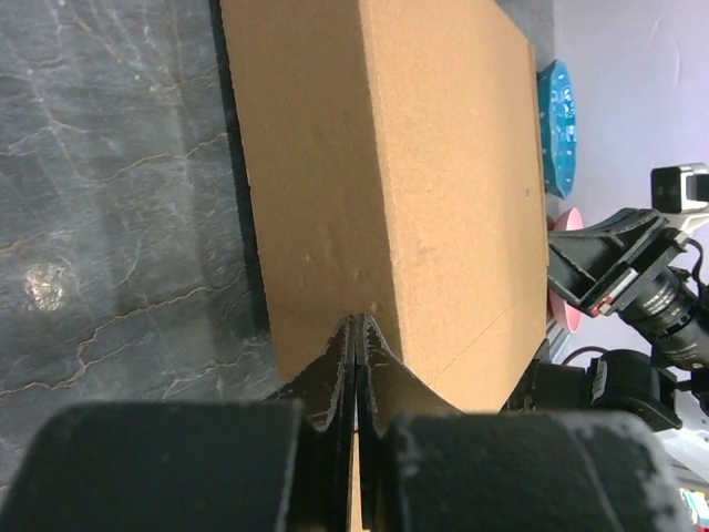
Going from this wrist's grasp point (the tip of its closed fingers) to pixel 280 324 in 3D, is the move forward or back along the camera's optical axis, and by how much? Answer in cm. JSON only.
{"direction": "forward", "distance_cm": 2.2}

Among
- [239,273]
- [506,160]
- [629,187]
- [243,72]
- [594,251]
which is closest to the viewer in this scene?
[243,72]

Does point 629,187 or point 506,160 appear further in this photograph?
point 629,187

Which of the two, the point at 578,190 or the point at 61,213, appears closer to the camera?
the point at 61,213

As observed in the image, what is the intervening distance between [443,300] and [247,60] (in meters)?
0.119

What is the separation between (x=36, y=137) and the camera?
0.402 feet

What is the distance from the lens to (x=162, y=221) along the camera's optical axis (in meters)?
0.154

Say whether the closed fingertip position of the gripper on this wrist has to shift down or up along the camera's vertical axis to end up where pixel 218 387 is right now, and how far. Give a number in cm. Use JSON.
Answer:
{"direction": "down", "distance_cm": 3.0}

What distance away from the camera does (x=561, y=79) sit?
64.3 cm

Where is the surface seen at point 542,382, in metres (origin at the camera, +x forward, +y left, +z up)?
(0.510, -0.214, -0.136)

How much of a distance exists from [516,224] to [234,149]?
0.189 metres

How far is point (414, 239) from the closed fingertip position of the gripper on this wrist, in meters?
0.036

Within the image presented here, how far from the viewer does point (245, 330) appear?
186mm

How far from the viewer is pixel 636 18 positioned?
649mm

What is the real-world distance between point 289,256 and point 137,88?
0.253 feet

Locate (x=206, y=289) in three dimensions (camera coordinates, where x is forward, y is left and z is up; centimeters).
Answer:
(17.0, 6.1, -0.9)

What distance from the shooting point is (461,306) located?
0.636ft

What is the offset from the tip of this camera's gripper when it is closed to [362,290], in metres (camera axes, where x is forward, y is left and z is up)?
(0.000, -0.002, 0.010)

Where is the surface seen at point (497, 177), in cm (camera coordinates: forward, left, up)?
(24.7, -7.8, 5.1)

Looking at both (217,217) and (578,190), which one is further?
(578,190)

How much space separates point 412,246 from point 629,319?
32.2 cm

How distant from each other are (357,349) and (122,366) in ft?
0.280

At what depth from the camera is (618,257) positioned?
1.192 ft

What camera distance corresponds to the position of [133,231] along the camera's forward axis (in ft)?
0.478

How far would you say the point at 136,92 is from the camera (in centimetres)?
14.6

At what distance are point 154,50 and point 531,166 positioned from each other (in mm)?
263

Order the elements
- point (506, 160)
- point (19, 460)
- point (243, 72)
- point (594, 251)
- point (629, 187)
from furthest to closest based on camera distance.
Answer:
point (629, 187) > point (594, 251) > point (506, 160) > point (243, 72) > point (19, 460)
